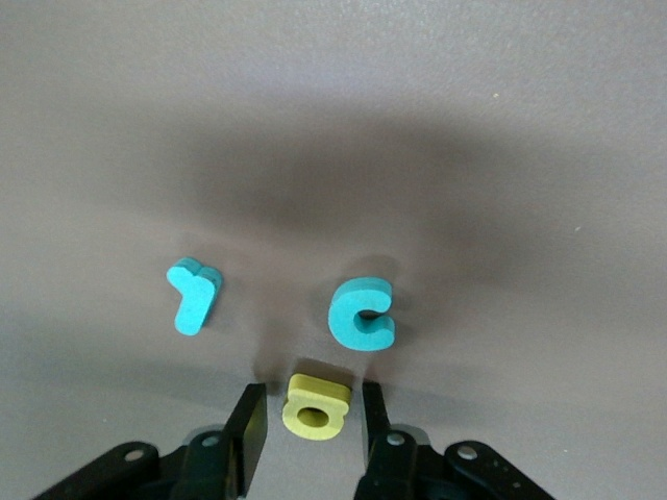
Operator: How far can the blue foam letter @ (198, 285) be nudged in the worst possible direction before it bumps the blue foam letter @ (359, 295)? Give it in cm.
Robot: 3.7
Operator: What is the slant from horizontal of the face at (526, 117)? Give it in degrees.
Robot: 0
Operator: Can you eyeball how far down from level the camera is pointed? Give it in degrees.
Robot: 65
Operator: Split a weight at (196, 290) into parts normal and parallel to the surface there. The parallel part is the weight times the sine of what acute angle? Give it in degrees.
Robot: 3
